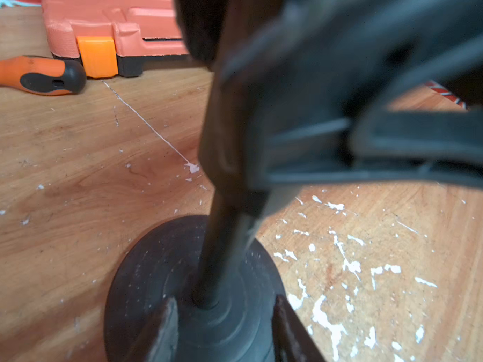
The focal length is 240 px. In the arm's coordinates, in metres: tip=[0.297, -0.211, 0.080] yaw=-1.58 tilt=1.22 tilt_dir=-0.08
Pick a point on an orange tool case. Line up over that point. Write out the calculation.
Orange tool case: at (109, 12)
Spot straight below the gripper: (207, 332)
Gap right in the picture ≈ -0.130 m
Gap up in the picture ≈ 0.274 m
Picture right, in the arm's axes = (cos(yaw), sin(yaw)) = (cos(-1.58), sin(-1.58)) = (-0.009, -1.000)
Picture up, in the arm's axes = (-sin(yaw), cos(yaw)) = (1.000, -0.009)
Move = gap right * picture right + gap up * picture up = -0.130 * (-0.009, -1.000) + 0.274 * (1.000, -0.009) = (0.275, 0.128) m
Goal = tip + move = (0.297, -0.211) + (0.275, 0.128) = (0.572, -0.083) m
Distance to move = sqrt(0.275^2 + 0.128^2) = 0.303 m
Already lined up (within 0.02 m)? 0.303 >= 0.02, so no
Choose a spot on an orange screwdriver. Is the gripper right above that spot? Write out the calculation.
Orange screwdriver: at (46, 76)
Spot straight below the gripper: (207, 332)
Gap right in the picture ≈ -0.166 m
Gap up in the picture ≈ 0.188 m
Picture right, in the arm's axes = (cos(yaw), sin(yaw)) = (cos(-1.58), sin(-1.58)) = (-0.009, -1.000)
Picture up, in the arm's axes = (-sin(yaw), cos(yaw)) = (1.000, -0.009)
Move = gap right * picture right + gap up * picture up = -0.166 * (-0.009, -1.000) + 0.188 * (1.000, -0.009) = (0.189, 0.164) m
Goal = tip + move = (0.297, -0.211) + (0.189, 0.164) = (0.486, -0.047) m
Distance to move = sqrt(0.189^2 + 0.164^2) = 0.250 m
Lined up (within 0.02 m)? 0.250 >= 0.02, so no
